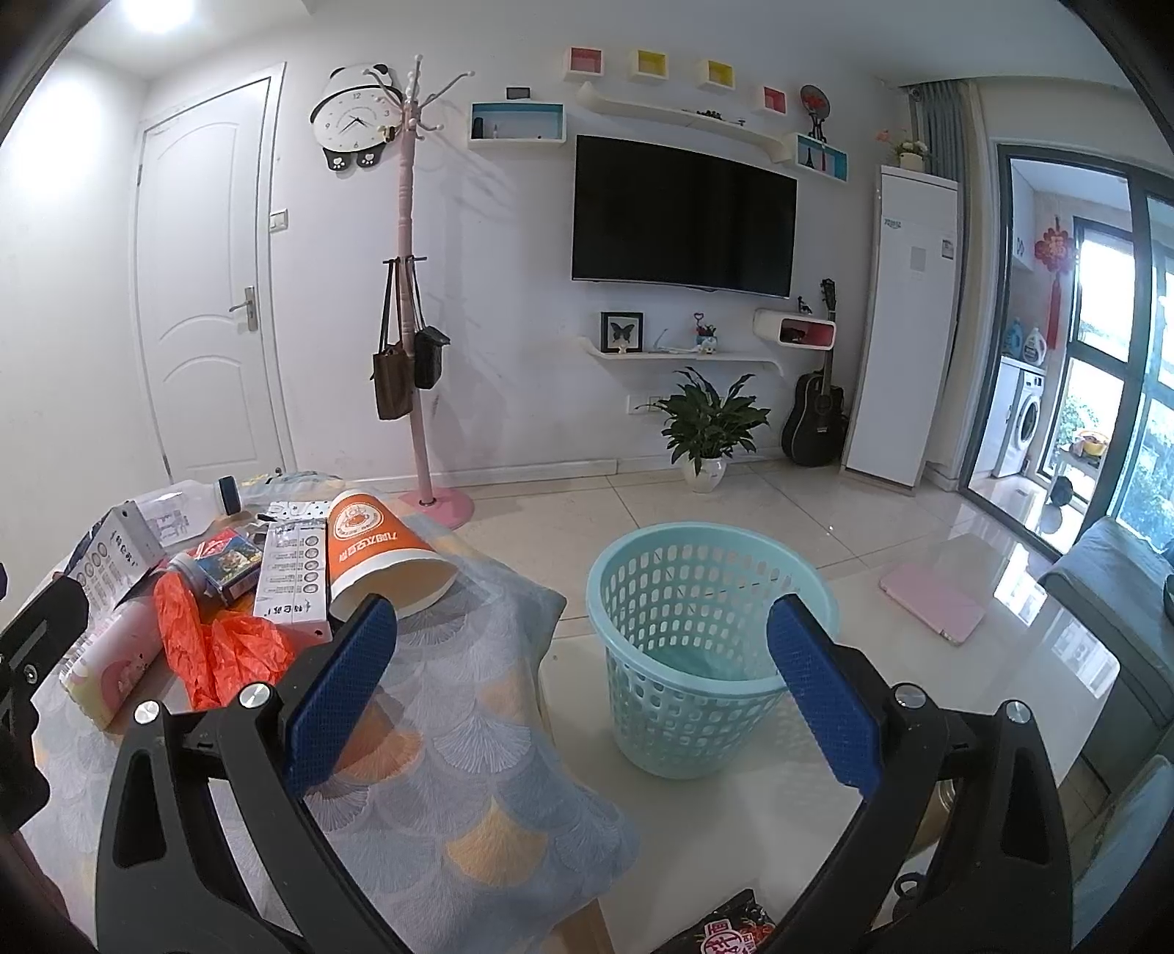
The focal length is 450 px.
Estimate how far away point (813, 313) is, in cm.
203.7
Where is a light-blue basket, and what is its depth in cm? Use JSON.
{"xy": [705, 646], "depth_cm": 58.2}
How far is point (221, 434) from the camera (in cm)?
161.4
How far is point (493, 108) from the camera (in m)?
1.31
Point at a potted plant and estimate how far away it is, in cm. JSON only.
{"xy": [709, 434], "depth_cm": 179.3}
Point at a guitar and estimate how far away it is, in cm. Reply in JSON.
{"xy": [815, 426], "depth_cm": 220.4}
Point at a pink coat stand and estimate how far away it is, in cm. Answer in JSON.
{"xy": [406, 220], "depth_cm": 129.3}
